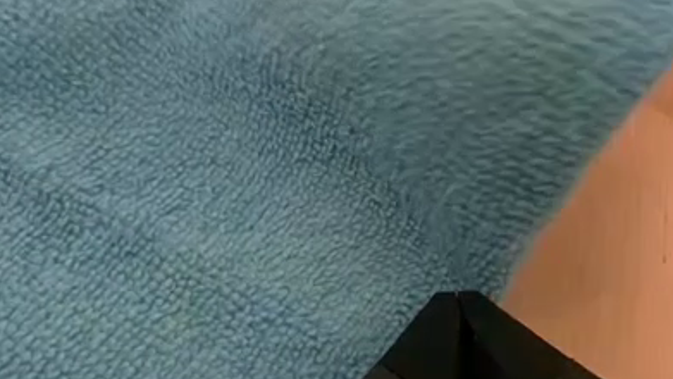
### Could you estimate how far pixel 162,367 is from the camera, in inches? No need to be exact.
Depth: 4 in.

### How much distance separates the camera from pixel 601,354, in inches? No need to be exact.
About 4 in from the camera.

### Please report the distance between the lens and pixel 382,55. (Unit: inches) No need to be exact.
That's 5 in.

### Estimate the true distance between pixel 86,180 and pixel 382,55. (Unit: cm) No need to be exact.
It's about 6 cm.

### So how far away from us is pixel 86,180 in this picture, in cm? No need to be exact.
Approximately 11 cm.

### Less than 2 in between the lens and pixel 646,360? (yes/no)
no

